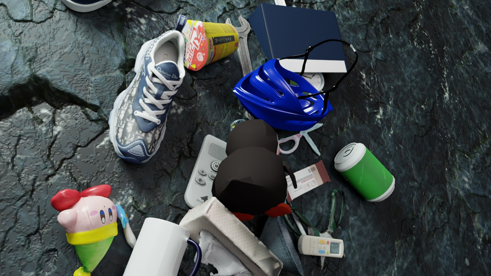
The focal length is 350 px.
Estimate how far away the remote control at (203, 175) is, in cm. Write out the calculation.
Edge pixels: (218, 138), (193, 207)
True span parallel to the image plane ~ 14.6 cm
Span in the image = sqrt((218 - 193)**2 + (207 - 138)**2) = 73 px
Depth = focal length * true span / span in the image = 350 * 14.6 / 73 = 70.0 cm
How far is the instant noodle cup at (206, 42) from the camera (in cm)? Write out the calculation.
Edge pixels: (184, 40), (238, 40)
True span parallel to the image plane ~ 11.4 cm
Span in the image = 238 - 184 = 54 px
Depth = focal length * true span / span in the image = 350 * 11.4 / 54 = 73.9 cm
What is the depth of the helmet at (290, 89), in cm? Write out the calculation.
Edge pixels: (253, 116), (356, 49)
True span parallel to the image plane ~ 25.4 cm
Span in the image = sqrt((356 - 253)**2 + (116 - 49)**2) = 123 px
Depth = focal length * true span / span in the image = 350 * 25.4 / 123 = 72.3 cm
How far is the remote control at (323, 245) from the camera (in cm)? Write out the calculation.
Edge pixels: (297, 244), (343, 248)
True span parallel to the image plane ~ 9.8 cm
Span in the image = sqrt((343 - 297)**2 + (248 - 244)**2) = 46 px
Depth = focal length * true span / span in the image = 350 * 9.8 / 46 = 74.6 cm
